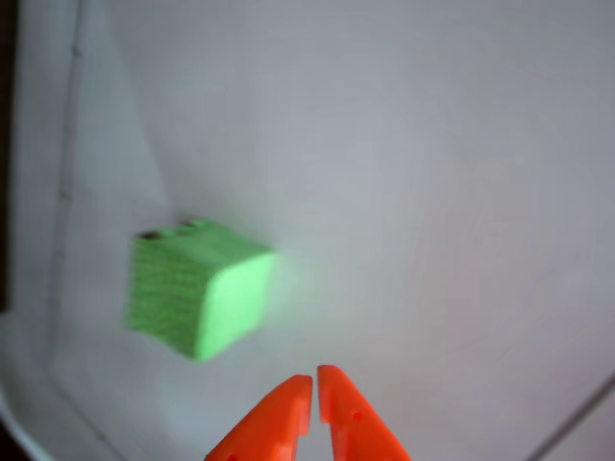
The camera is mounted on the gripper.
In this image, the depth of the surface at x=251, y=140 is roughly 11.6 cm.
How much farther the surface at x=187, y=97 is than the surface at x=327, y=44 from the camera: 2.8 cm.
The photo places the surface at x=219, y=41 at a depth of 11.3 cm.
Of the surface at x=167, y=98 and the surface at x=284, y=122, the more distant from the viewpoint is the surface at x=167, y=98.
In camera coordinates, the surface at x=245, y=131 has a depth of 11.6 cm.
